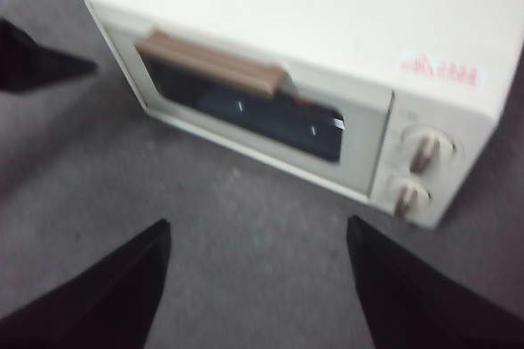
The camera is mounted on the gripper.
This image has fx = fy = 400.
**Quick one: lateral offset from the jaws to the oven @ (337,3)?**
My estimate is 0.065 meters right.

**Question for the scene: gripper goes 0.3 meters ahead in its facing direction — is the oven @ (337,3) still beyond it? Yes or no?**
No

